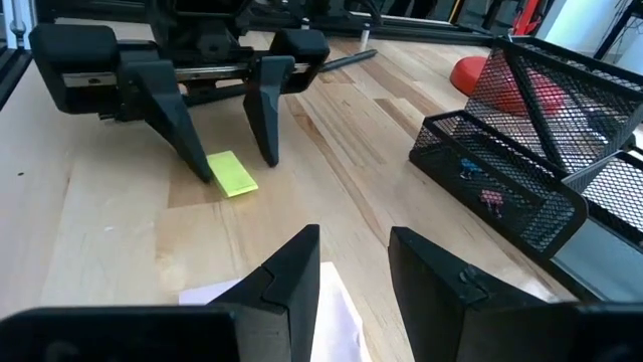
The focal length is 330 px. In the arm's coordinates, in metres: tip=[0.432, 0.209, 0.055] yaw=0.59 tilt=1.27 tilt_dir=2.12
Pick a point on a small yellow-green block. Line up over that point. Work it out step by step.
Small yellow-green block: at (235, 181)
Spot straight below the gripper: (331, 333)
Error right in the picture ≈ -0.064 m
Error up in the picture ≈ 0.092 m
Picture right, in the arm's axes = (cos(yaw), sin(yaw)) = (cos(0.59), sin(0.59)) = (0.831, 0.556)
Picture up, in the arm's axes = (-sin(yaw), cos(yaw)) = (-0.556, 0.831)
Move = error right · picture right + error up · picture up = -0.064 · (0.831, 0.556) + 0.092 · (-0.556, 0.831) = (-0.104, 0.041) m
Goal = tip + move = (0.432, 0.209) + (-0.104, 0.041) = (0.328, 0.250) m
Length of the move = √((-0.104)² + 0.041²) = 0.112 m
Lined up before the move (within 0.02 m)? 0.112 ≥ 0.02, so no
